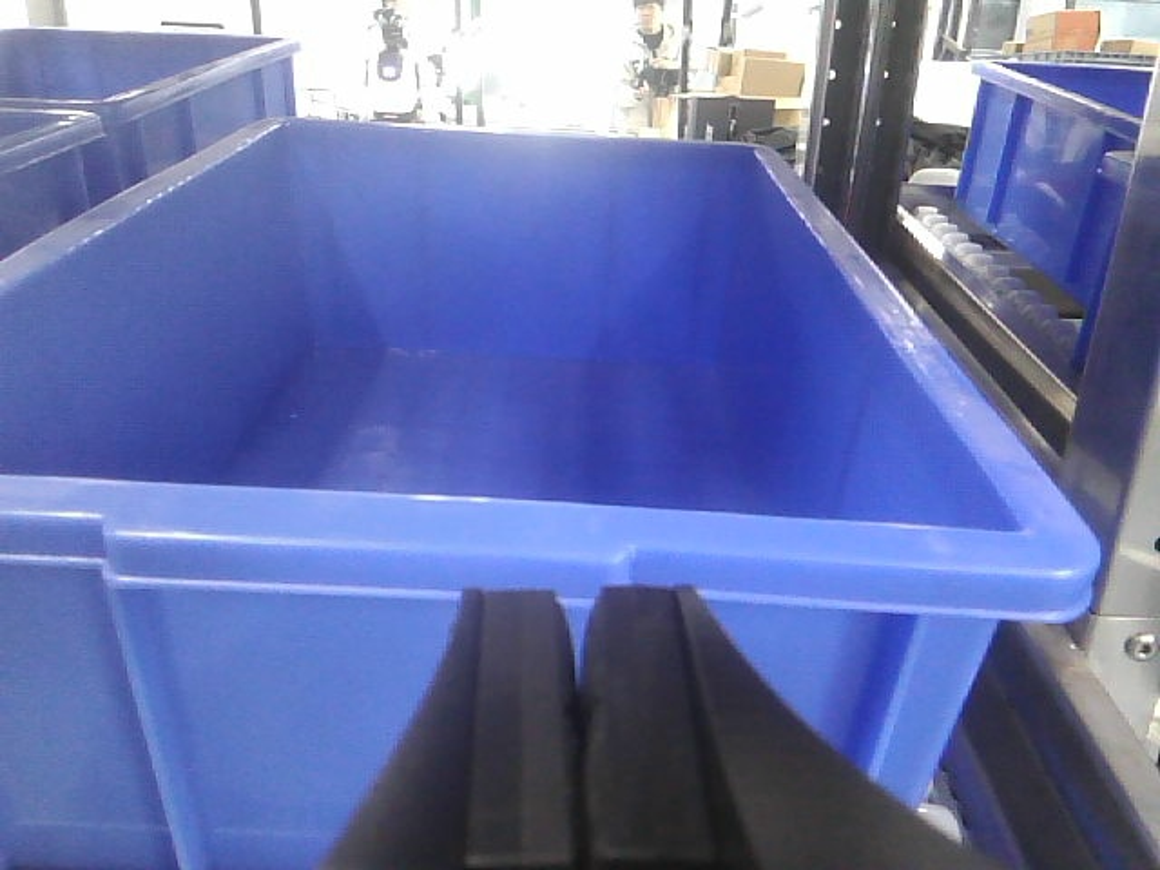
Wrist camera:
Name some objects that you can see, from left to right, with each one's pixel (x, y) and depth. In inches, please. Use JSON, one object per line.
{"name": "blue plastic bin", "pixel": [42, 178], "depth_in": 22.6}
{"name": "blue plastic bin", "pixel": [160, 98], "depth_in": 28.3}
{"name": "blue plastic bin", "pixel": [287, 394], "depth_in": 23.9}
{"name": "blue plastic bin", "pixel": [1041, 136], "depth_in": 36.1}

